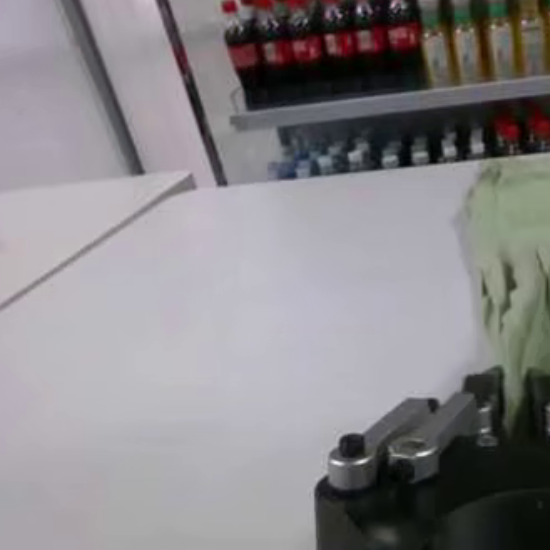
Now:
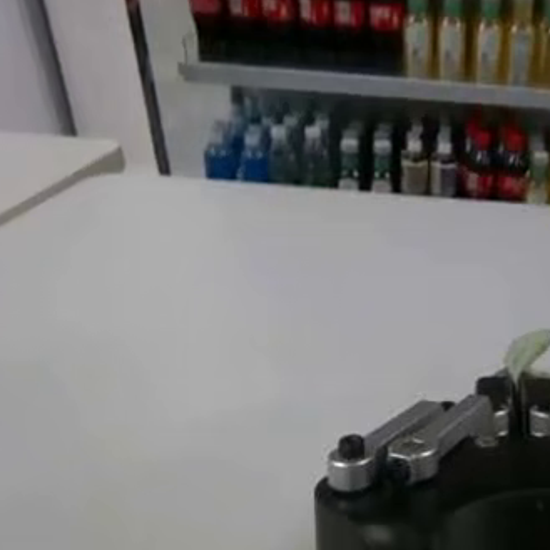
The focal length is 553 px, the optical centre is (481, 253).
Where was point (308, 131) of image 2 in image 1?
[351, 156]
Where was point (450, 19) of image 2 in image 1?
[463, 26]
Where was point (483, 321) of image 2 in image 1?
[495, 240]
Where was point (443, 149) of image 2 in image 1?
[477, 149]
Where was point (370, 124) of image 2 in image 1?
[406, 139]
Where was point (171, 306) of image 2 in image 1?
[243, 266]
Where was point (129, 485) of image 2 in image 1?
[226, 370]
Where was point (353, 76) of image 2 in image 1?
[383, 96]
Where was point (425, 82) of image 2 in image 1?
[449, 89]
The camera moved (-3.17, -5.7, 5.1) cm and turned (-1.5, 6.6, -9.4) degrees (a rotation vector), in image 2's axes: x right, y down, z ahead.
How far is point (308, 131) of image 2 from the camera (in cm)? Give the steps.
In image 1: (351, 156)
Lens distortion: small
Without the rotation = (351, 156) rotated by (1.5, -6.6, 9.4) degrees = (301, 111)
Disparity in y = 111 - 131 = -20 px
Pixels from centre = 111 - 253 = -142 px
Depth = (focal length * move down - pixels from centre * move ahead) / disparity = (553 * (-5.7) - (-142) * 5.1) / (-20) = (-3152.1 - (-724.2)) / (-20) = -2427.9 / (-20) = 121.4 cm
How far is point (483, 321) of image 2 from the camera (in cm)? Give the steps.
In image 1: (495, 240)
Lens distortion: small
Without the rotation = (495, 240) rotated by (1.5, -6.6, 9.4) degrees = (435, 223)
Disparity in y = 223 - 321 = -98 px
Pixels from centre = 223 - 253 = -30 px
Depth = (focal length * move down - pixels from centre * move ahead) / disparity = (553 * (-5.7) - (-30) * 5.1) / (-98) = (-3152.1 - (-153)) / (-98) = -2999.1 / (-98) = 30.6 cm
